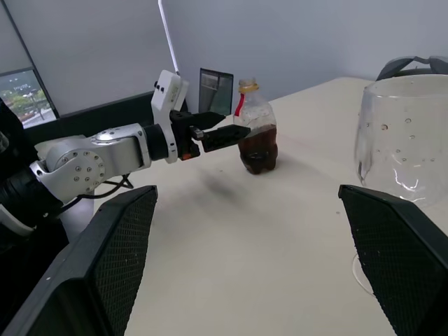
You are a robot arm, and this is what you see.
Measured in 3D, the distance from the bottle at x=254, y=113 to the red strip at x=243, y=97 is 3.0 centimetres.
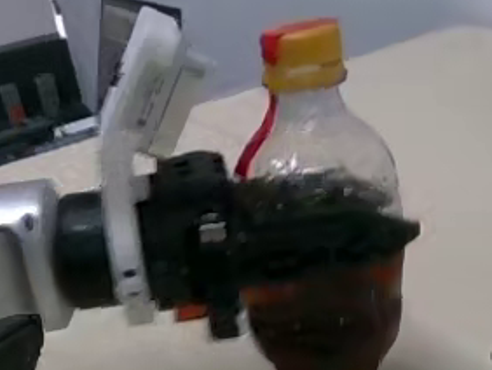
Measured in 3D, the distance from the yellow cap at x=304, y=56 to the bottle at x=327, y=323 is 10.0 centimetres.
